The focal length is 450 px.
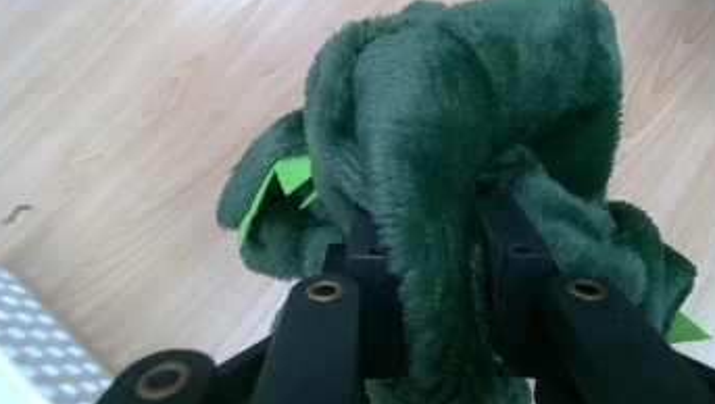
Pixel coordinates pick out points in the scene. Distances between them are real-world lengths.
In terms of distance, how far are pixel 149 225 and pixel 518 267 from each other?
0.275m

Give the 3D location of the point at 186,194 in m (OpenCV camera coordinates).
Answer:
(-0.111, -0.005, 0.300)

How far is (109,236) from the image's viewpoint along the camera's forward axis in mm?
298

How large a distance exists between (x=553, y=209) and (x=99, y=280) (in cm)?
28.4

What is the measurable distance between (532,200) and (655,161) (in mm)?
232

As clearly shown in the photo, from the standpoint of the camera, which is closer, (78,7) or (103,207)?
(103,207)

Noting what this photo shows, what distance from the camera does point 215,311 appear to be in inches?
10.86

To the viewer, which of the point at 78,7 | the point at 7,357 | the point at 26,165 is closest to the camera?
the point at 7,357

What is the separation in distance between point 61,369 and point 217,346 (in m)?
0.075

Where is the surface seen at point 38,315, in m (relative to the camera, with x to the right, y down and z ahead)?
(-0.181, 0.065, 0.268)

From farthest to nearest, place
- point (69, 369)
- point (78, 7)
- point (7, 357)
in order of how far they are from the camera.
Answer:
point (78, 7) → point (69, 369) → point (7, 357)

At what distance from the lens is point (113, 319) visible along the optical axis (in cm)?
28.2

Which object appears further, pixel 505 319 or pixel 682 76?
pixel 682 76

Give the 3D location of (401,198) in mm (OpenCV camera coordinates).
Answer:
(7, -1, 74)

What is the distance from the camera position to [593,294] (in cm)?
6.9

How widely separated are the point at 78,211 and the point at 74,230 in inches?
0.50

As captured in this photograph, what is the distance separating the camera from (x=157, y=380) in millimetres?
60

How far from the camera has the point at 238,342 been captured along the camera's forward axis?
0.882 feet

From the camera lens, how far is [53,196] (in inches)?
12.24

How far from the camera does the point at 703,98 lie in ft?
0.923

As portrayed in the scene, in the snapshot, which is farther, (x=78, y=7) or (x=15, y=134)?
(x=78, y=7)

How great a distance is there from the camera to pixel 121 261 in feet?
0.958

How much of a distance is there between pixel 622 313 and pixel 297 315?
47 mm
